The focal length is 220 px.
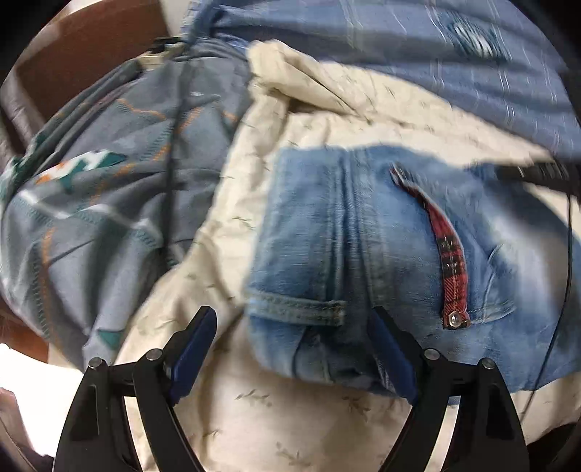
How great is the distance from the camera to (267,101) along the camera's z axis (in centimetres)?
22.5

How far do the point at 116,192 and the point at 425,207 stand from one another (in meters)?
0.225

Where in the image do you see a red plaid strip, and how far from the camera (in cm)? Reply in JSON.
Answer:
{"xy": [451, 254], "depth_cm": 10.6}

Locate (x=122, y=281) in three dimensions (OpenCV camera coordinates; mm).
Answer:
(-117, 23, 123)

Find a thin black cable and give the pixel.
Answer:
[567, 291]

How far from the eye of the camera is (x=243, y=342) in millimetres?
147

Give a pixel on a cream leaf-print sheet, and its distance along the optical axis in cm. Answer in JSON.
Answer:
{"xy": [224, 407], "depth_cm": 12.1}

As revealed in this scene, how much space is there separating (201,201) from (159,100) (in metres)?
0.152

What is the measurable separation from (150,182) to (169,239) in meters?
0.052

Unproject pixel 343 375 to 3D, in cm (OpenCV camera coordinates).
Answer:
(2.7, 6.3, 9.6)

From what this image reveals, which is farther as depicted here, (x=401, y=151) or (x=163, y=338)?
(x=401, y=151)

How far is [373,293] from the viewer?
0.107m

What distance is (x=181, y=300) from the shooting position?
0.122 m

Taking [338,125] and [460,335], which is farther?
[338,125]

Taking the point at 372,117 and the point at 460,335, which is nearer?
the point at 460,335

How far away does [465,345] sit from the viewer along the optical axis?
88 millimetres

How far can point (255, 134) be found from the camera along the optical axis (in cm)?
20.8

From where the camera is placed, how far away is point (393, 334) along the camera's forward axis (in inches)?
3.15

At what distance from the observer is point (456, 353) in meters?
0.087

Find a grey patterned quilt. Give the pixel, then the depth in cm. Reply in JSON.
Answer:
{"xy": [109, 188], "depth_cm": 13.3}

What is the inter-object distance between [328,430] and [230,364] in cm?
8.3

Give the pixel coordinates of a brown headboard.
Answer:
[82,53]
